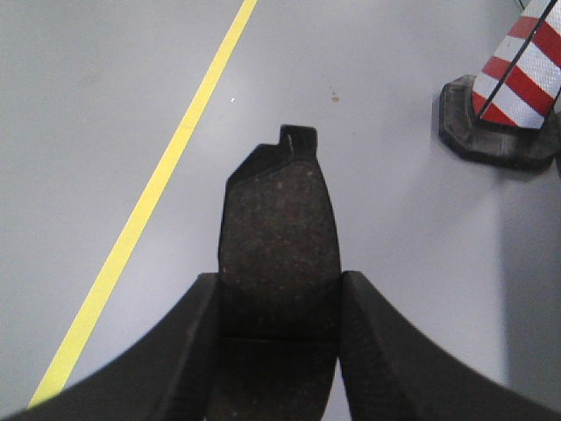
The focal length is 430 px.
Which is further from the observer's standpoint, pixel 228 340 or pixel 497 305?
pixel 497 305

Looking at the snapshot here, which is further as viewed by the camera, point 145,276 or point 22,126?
point 22,126

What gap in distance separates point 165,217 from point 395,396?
1235 millimetres

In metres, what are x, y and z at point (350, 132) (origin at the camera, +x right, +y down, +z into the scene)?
(0.242, -0.218, 1.493)

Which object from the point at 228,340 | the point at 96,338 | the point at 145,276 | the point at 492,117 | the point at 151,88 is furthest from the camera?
the point at 151,88

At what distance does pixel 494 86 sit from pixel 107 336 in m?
1.295

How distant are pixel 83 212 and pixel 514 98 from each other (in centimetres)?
132.0

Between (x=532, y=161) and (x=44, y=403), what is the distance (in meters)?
1.562

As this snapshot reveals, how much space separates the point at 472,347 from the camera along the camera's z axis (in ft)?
3.502

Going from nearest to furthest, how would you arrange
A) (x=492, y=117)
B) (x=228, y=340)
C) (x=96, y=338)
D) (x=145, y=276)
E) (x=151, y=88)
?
(x=228, y=340)
(x=96, y=338)
(x=145, y=276)
(x=492, y=117)
(x=151, y=88)

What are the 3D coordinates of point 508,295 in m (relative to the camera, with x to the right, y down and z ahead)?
(0.600, 0.261, 1.152)

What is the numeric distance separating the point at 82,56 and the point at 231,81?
1.939 feet

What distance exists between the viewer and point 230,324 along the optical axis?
0.127 m

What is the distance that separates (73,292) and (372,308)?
1.175 m

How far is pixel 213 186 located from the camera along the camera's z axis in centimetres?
133.4

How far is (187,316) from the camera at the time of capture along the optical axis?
0.106 metres

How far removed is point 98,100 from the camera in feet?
5.077

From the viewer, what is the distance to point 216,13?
1.889 metres

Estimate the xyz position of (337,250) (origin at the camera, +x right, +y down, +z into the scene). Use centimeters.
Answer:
(1.7, 1.6, 12.8)

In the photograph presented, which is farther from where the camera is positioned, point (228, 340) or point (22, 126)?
point (22, 126)

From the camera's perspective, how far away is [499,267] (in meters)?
1.199

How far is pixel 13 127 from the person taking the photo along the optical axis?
4.795 feet

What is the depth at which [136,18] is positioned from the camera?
6.077 ft
